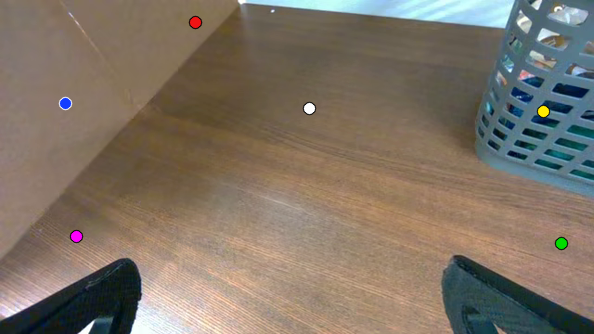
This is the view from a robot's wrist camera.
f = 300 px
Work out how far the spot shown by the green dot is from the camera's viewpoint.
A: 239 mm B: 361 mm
B
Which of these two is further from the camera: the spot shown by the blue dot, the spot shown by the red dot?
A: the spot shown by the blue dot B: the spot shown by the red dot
B
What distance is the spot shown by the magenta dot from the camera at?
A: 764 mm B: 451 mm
B
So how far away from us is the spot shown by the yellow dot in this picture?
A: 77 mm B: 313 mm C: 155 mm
B
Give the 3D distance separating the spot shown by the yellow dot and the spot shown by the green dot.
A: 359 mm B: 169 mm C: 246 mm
B
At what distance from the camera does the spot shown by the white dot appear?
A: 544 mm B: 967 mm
A
